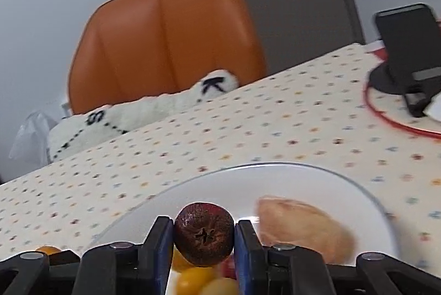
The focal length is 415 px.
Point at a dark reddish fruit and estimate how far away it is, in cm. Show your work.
Position in the image: (204, 232)
Edges: (202, 267), (204, 203)
Size in the image = sqrt((204 - 202)^2 + (267 - 203)^2) = 64 px
Physical size ≈ 2.1 cm
Depth = focal length * physical size / size in the image = 415 * 2.1 / 64 = 13.6 cm
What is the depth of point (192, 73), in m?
0.822
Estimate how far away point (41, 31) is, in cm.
163.4
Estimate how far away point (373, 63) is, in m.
0.451
